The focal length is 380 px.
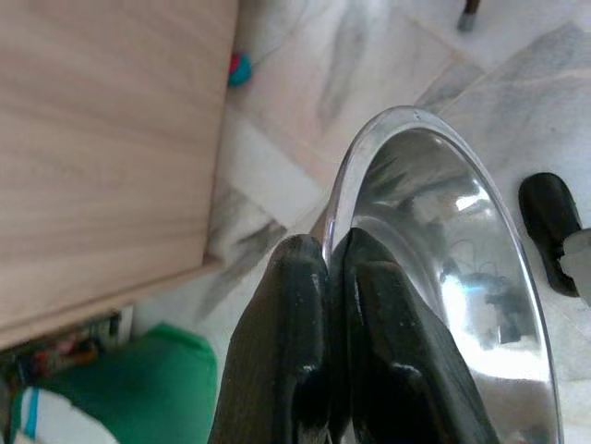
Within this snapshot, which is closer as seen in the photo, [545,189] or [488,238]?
[488,238]

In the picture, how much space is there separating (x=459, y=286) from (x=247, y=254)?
633 millimetres

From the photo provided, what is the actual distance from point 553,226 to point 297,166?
1.467ft

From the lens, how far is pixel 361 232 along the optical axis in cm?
9.0

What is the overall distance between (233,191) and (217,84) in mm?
224

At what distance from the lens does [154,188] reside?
54.6cm

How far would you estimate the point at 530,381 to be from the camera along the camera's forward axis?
0.182 metres

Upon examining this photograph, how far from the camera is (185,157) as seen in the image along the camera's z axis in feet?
1.978

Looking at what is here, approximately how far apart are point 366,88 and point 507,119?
0.245 meters

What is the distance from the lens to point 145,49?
0.474m

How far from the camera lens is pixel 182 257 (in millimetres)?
660

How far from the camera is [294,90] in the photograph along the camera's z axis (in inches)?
28.97

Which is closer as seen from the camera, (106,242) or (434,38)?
(106,242)

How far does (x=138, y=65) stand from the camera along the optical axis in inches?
18.42

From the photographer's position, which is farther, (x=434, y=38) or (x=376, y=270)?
(x=434, y=38)

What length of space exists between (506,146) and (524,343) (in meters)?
0.523

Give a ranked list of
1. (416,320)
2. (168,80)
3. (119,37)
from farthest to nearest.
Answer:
(168,80)
(119,37)
(416,320)

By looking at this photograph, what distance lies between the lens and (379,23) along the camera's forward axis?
67.6 centimetres

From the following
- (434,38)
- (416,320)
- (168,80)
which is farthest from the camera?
(434,38)

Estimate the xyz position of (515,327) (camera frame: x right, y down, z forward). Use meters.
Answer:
(0.111, 0.055, 0.191)

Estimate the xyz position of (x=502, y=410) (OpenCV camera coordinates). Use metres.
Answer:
(0.095, 0.089, 0.175)

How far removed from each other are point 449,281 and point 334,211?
0.123 metres

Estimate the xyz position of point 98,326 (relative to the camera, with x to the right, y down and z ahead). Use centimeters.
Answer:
(-46.4, 24.4, 85.7)
